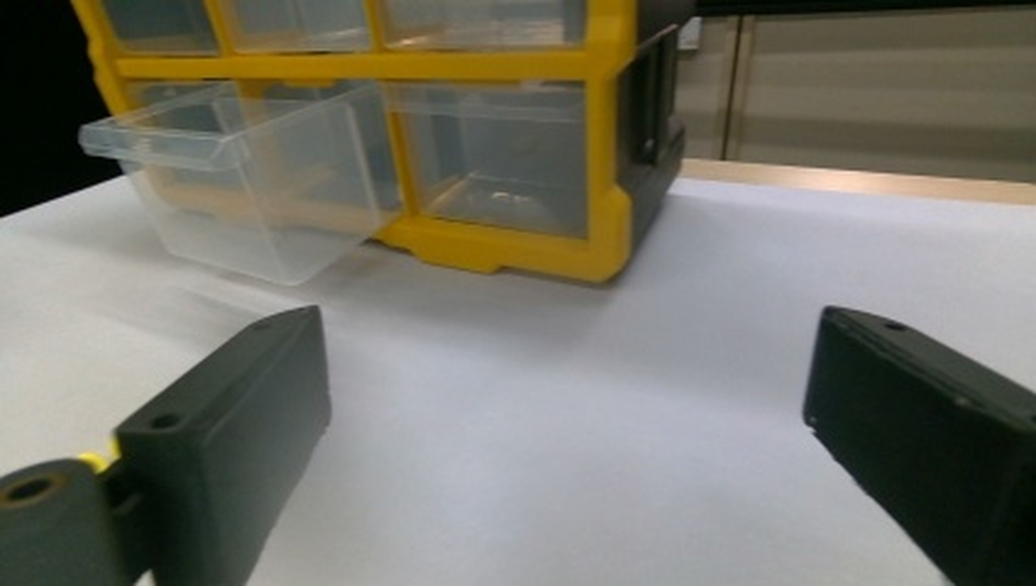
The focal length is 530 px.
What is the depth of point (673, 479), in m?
0.181
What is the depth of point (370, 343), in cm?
26.3
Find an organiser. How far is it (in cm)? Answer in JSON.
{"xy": [265, 186], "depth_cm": 24.1}
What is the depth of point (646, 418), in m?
0.205
